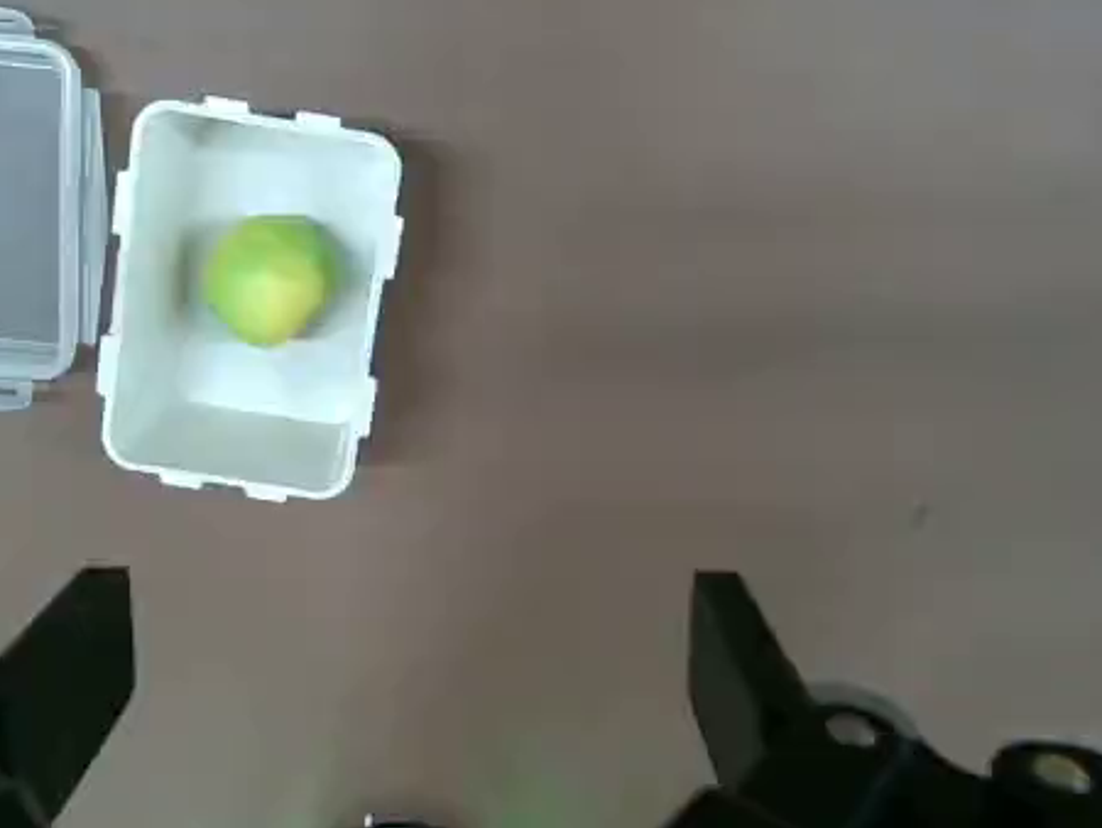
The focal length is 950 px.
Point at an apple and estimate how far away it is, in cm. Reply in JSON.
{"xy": [270, 282], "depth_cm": 57.7}
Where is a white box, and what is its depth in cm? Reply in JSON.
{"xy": [248, 476], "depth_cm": 57.0}
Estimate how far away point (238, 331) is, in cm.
59.8
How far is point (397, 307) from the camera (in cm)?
65.0
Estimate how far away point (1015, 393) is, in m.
0.669
